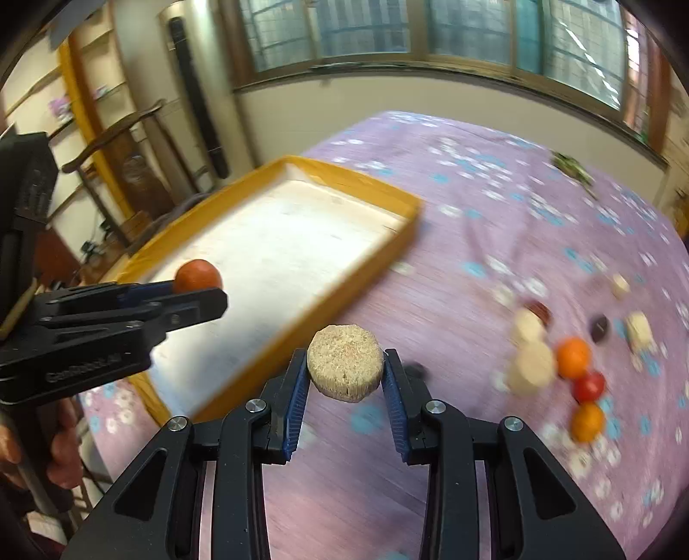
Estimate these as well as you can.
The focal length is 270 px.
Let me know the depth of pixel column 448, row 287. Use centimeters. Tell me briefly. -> Approximately 23cm.
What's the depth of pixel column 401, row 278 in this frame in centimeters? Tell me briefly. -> Roughly 24cm from the viewpoint.
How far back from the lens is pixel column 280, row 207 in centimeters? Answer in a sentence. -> That's 34cm.
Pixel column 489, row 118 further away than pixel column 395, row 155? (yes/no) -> yes
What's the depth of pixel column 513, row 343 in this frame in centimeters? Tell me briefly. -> 18cm, roughly.
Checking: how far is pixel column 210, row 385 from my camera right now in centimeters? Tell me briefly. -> Maybe 19cm.
